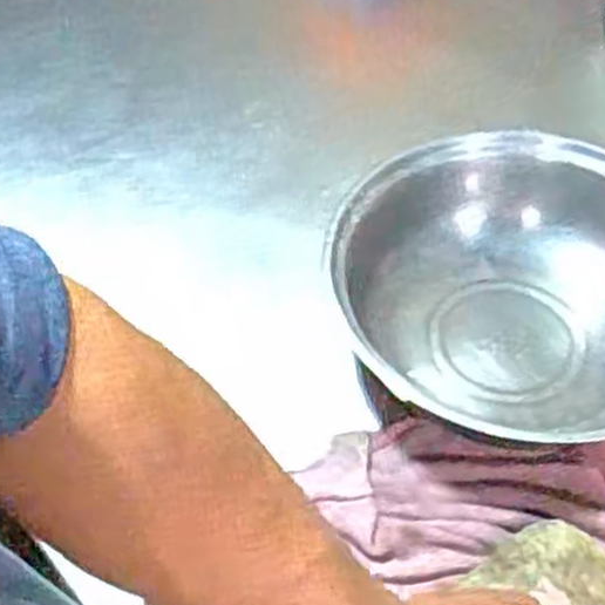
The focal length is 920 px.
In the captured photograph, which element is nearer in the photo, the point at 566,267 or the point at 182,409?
the point at 182,409

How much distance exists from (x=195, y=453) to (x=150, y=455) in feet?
0.06

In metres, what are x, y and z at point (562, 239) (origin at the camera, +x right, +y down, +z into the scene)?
(0.202, -0.047, 0.728)

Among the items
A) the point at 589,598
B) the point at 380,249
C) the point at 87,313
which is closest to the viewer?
the point at 87,313

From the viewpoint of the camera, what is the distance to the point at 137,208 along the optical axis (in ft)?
2.75

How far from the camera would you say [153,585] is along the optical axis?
14.50 inches

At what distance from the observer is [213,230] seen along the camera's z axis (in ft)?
2.68

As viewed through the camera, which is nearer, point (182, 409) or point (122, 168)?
point (182, 409)

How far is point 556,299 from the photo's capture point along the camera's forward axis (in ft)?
2.40

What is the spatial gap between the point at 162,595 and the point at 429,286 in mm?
425

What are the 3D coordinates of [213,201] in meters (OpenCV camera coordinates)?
(-0.079, -0.089, 0.834)

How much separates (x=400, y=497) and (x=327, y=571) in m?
0.24

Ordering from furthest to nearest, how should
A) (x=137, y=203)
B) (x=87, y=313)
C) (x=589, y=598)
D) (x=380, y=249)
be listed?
1. (x=137, y=203)
2. (x=380, y=249)
3. (x=589, y=598)
4. (x=87, y=313)

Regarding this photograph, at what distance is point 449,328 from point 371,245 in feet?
0.31

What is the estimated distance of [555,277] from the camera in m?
0.73

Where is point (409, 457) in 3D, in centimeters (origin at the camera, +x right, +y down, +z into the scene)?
(7.6, 11.1, 65.1)

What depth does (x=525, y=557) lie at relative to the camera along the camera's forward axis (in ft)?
1.91

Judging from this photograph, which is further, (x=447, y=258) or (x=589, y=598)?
(x=447, y=258)

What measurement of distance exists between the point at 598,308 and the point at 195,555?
0.45 metres

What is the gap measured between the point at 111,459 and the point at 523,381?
17.30 inches

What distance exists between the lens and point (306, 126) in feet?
2.94

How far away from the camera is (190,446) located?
34.2cm

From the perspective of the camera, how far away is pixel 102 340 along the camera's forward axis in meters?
0.33
